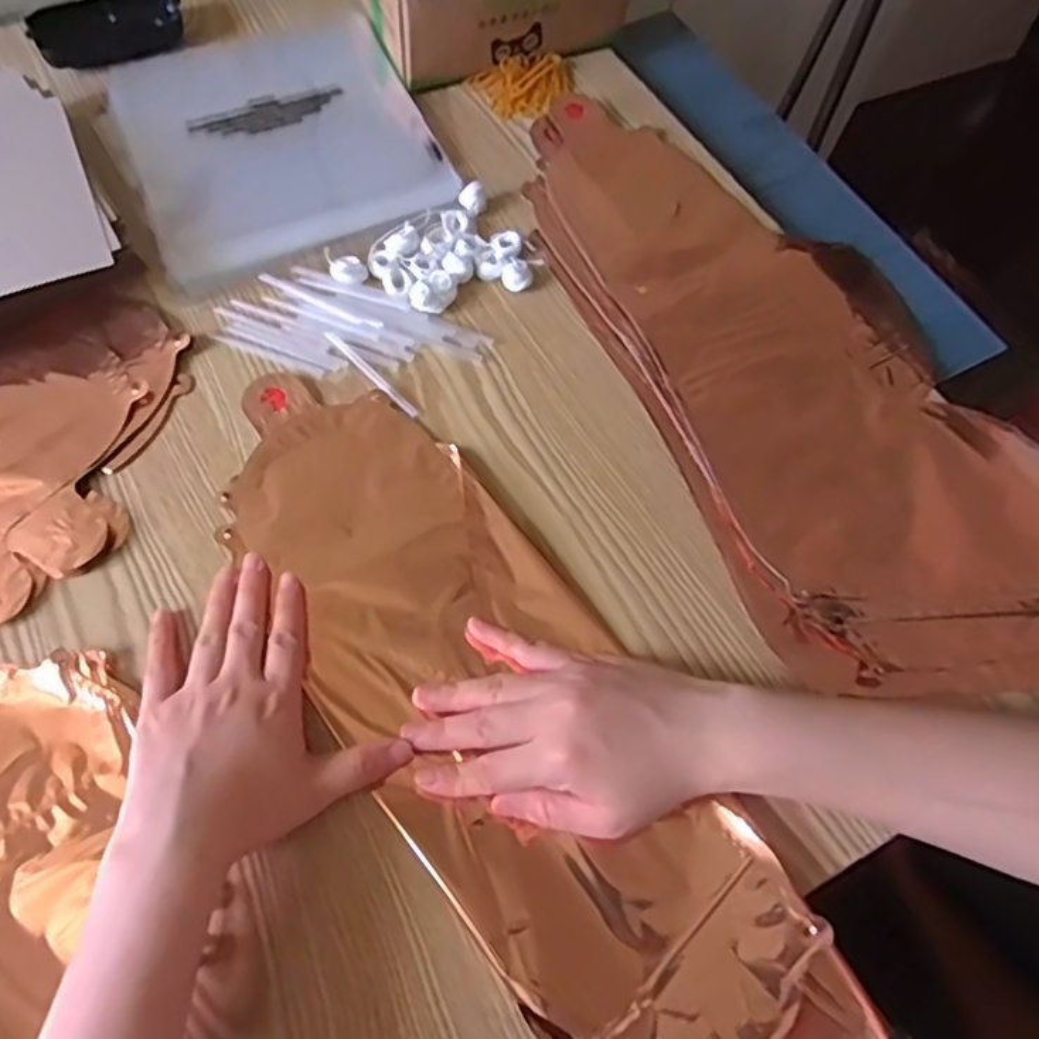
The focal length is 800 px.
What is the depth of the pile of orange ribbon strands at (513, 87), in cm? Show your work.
Endpoints: (467, 83), (573, 83)
Physical span ≈ 7.9 cm
Span in pixels = 573 - 467 = 106 px
Distance = focal length * physical span / span in pixels = 800 * 7.9 / 106 = 59.6 cm
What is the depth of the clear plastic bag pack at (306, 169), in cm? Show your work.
Endpoints: (139, 190), (411, 95)
Physical span ≈ 20.7 cm
Span in pixels = sqrt((411 - 139)^2 + (190 - 95)^2) = 288 px
Distance = focal length * physical span / span in pixels = 800 * 20.7 / 288 = 57.5 cm
